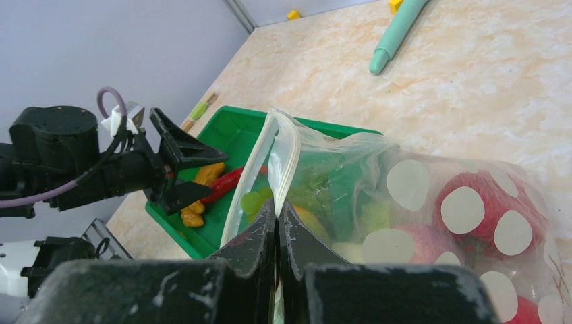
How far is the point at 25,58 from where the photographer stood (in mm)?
595

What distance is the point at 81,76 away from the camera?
665 millimetres

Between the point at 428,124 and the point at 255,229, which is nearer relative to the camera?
the point at 255,229

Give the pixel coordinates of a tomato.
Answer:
(485,210)

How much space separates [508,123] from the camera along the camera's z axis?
0.327 metres

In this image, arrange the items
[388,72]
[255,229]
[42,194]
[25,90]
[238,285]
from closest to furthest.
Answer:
[238,285] → [255,229] → [42,194] → [388,72] → [25,90]

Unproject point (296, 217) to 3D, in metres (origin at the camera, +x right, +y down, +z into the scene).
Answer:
(0.004, 0.021, 0.116)

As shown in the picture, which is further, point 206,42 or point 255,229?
point 206,42

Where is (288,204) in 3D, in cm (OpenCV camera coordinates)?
(0.1, 1.8, 13.1)

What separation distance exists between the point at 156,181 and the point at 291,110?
0.281 meters

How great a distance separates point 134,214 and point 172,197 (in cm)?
28.5

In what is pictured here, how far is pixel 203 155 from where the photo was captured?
40.2 centimetres

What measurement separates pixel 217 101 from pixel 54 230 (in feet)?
1.631

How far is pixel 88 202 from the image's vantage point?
1.141ft

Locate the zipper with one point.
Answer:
(294,149)

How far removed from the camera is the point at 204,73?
875 millimetres

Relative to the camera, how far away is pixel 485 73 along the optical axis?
0.379 metres

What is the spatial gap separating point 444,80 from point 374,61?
117mm

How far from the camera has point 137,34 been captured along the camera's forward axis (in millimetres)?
733
